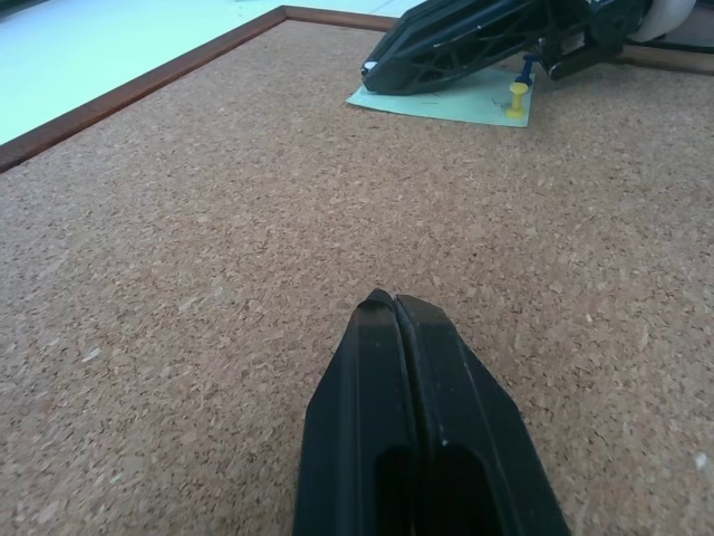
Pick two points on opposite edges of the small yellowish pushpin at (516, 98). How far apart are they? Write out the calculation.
Real size: about 1.4 cm
Endpoints: (514, 117), (519, 83)
Apparent size = sqrt((519 - 514)^2 + (117 - 83)^2) = 34 px
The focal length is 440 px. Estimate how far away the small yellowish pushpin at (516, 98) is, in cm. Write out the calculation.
Depth = focal length * real size / apparent size = 440 * 1.4 / 34 = 18.1 cm
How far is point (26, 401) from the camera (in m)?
0.10
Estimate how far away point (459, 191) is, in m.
0.14
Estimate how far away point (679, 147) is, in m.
0.15
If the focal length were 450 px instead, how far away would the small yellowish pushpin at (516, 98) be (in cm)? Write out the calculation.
Depth = focal length * real size / apparent size = 450 * 1.4 / 34 = 18.5 cm
